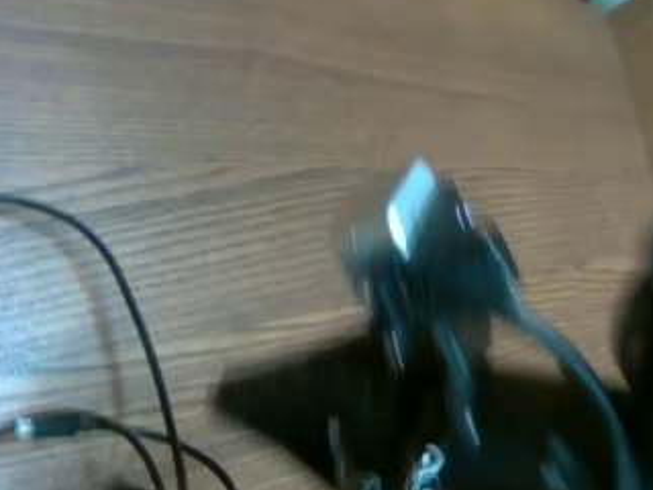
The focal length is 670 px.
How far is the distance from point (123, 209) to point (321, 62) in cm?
23.4

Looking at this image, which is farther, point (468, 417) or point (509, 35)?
point (509, 35)

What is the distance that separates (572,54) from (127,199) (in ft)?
2.179

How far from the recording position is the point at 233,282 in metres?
0.483

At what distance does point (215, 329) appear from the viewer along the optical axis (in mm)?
465

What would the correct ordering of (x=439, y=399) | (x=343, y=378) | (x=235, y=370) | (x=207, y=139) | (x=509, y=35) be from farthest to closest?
(x=509, y=35)
(x=207, y=139)
(x=235, y=370)
(x=343, y=378)
(x=439, y=399)

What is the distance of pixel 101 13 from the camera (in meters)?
0.483

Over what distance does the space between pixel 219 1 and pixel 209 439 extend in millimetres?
336

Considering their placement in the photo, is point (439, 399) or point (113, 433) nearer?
point (439, 399)

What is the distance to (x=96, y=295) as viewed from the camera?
427mm

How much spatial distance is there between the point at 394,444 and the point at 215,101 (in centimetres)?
36.2

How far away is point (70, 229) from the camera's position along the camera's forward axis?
1.407 ft

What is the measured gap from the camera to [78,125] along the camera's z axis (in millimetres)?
450

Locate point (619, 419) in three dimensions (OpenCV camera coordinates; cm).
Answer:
(9.4, 5.6, 20.0)

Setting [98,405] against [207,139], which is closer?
[98,405]

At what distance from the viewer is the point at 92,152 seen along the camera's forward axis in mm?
451

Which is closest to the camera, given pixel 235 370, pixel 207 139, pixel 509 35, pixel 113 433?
pixel 113 433

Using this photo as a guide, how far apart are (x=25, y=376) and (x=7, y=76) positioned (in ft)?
0.601

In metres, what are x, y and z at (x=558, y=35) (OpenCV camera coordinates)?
(0.309, -0.279, 0.864)

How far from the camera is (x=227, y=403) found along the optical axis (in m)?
0.262

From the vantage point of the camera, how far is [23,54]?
17.45 inches

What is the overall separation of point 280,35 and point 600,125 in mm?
507

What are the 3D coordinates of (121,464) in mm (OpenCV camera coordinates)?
(-121, 131, 406)
